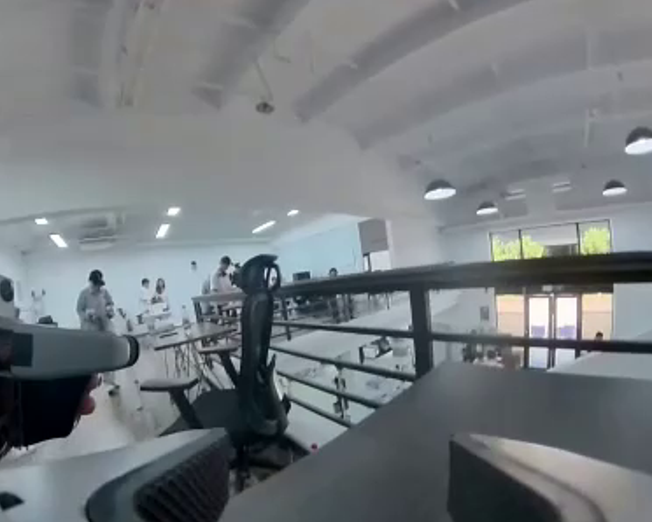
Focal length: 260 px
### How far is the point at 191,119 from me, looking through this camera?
~317 cm

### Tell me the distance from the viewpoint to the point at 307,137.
~441 cm

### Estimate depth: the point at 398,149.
~534 cm

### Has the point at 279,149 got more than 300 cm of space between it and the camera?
yes

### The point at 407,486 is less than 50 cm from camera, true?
yes

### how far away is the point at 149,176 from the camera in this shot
~279 cm

